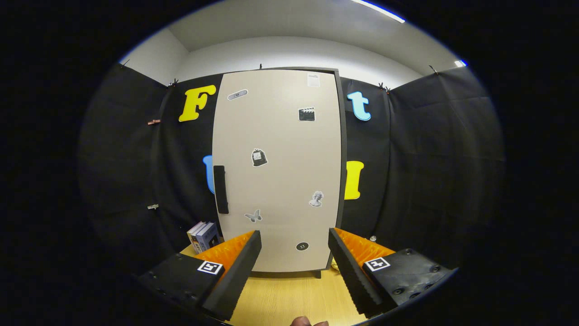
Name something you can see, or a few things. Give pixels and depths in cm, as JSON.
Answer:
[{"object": "dark vertical handle", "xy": [220, 189], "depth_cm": 33.7}, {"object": "tall shoe cabinet", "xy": [278, 167], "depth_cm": 36.2}]

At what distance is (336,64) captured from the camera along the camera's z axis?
971 mm

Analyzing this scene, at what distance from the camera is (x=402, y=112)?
901mm

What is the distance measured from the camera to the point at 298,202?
0.373 m

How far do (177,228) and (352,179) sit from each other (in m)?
1.327

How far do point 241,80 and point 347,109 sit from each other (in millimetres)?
896

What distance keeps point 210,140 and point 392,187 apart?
1.383 m

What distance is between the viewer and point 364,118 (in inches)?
39.40

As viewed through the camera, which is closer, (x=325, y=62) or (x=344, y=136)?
(x=344, y=136)

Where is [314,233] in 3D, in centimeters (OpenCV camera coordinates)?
(6.1, 21.2, 38.6)

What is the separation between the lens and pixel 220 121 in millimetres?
334

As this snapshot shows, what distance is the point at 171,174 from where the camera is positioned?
2.354 feet

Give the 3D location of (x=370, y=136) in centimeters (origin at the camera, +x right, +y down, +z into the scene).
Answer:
(60.9, -28.7, 102.8)

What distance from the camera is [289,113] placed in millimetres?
353

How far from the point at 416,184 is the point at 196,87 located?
5.892 ft

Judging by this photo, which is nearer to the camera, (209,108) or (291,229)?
(291,229)

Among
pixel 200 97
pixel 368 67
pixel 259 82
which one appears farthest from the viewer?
pixel 368 67

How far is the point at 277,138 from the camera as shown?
1.169ft
